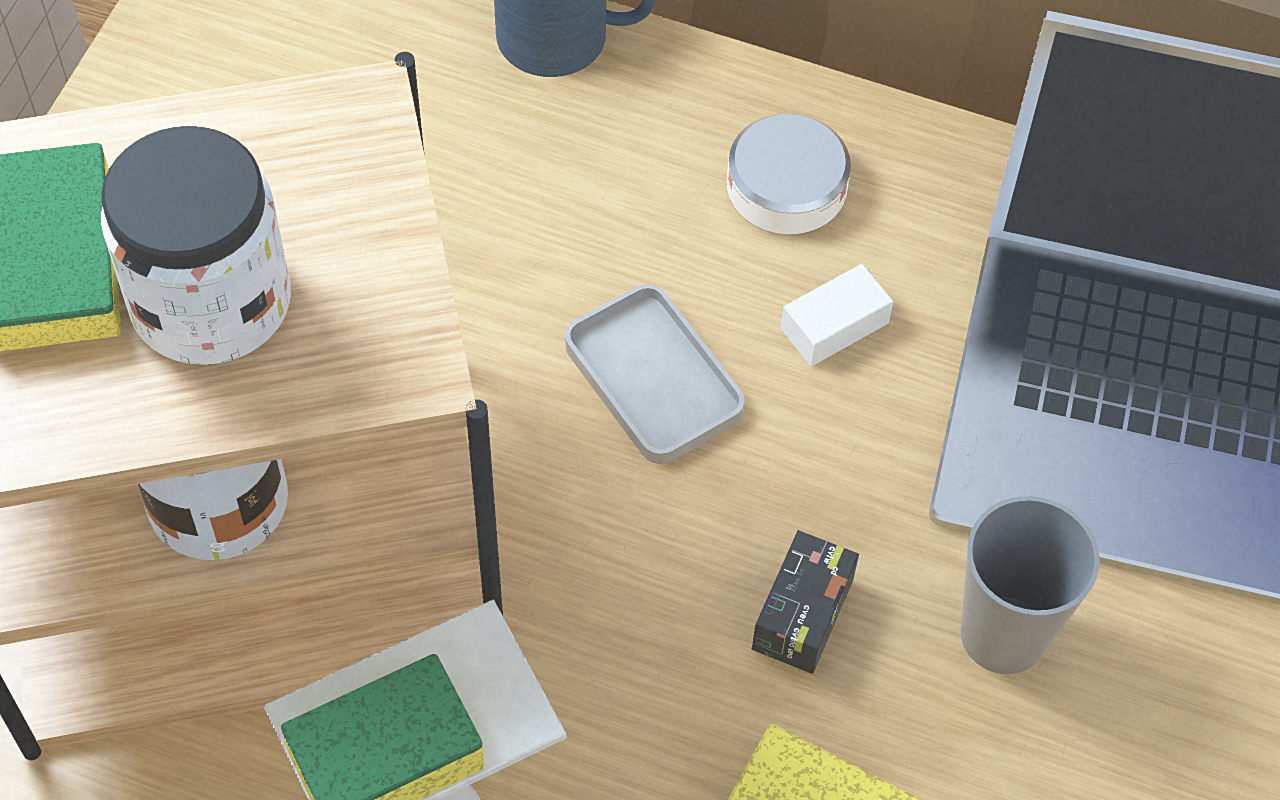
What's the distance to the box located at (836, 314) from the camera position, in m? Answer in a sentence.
The box located at (836, 314) sits about 1.56 meters away.
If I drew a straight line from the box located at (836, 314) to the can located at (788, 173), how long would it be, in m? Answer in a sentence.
I'd say 0.11 meters.
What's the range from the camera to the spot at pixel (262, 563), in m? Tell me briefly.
About 1.30 meters from the camera.
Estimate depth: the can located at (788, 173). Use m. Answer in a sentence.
It's roughly 1.61 meters from the lens.
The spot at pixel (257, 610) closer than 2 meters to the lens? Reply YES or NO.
YES.
